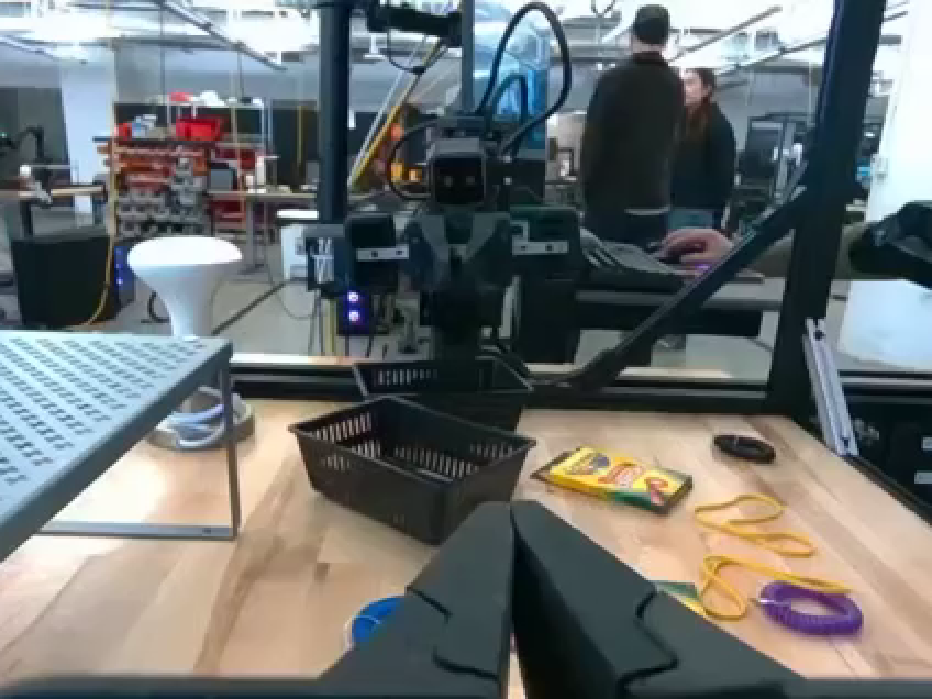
(1) If a hook dragged the purple coil horizontally until it reached the nearer side edge of the picture, would it move left or right?
Solution: right
(2) To put the purple coil dead centre, is aiming the camera a bit more to the right the correct fix?
Solution: yes
